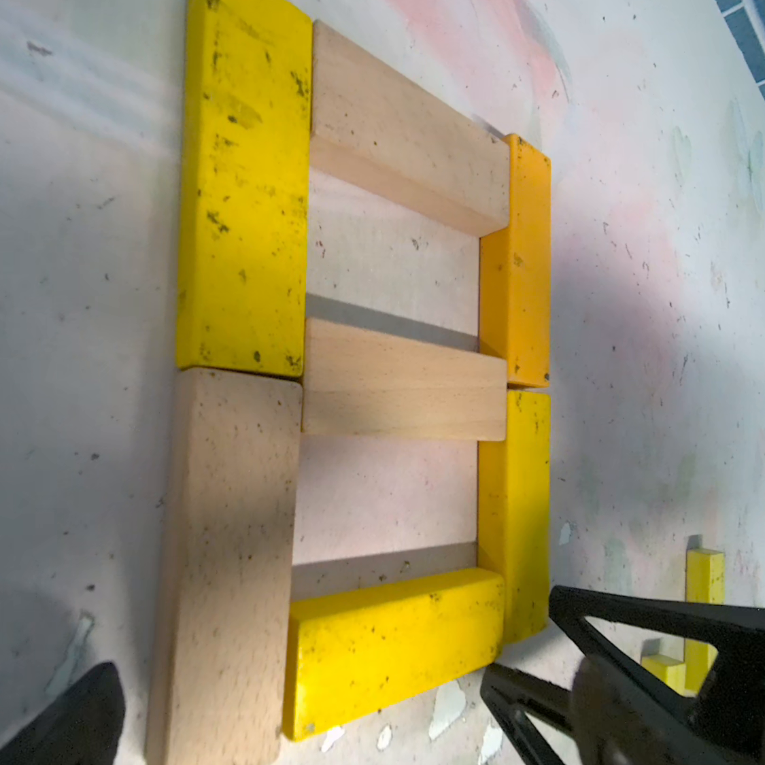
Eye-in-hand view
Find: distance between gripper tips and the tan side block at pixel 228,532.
approx. 3.8cm
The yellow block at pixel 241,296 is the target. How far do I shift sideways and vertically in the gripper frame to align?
left by 2.5cm and up by 6.0cm
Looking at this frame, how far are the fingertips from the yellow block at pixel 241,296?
approx. 8.0cm
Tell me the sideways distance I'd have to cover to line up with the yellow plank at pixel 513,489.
right by 6.4cm
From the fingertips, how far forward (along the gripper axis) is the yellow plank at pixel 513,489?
approx. 8.0cm
